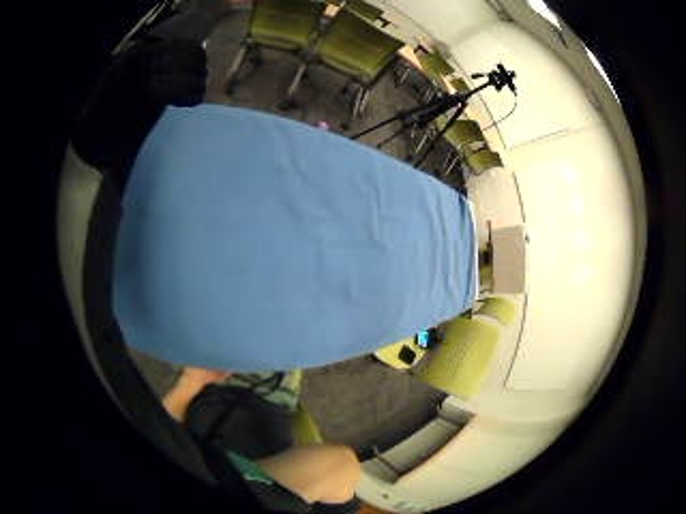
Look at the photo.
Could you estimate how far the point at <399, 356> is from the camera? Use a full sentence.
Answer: The point at <399, 356> is at a depth of 29.1 inches.
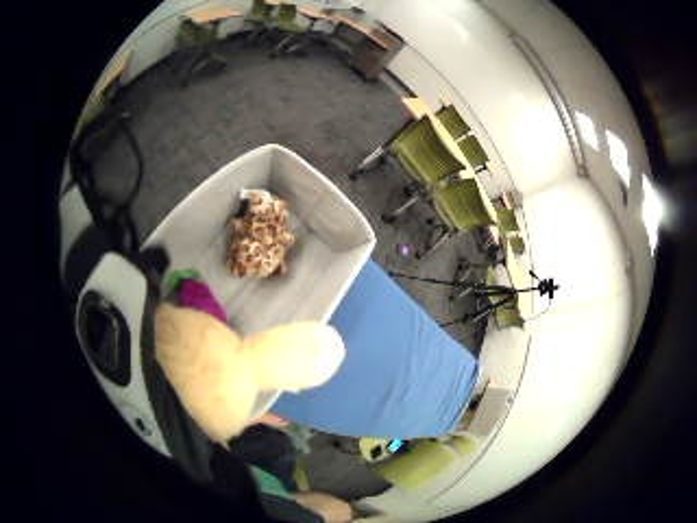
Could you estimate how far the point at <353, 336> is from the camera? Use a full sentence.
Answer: The point at <353, 336> is at a depth of 13.7 inches.
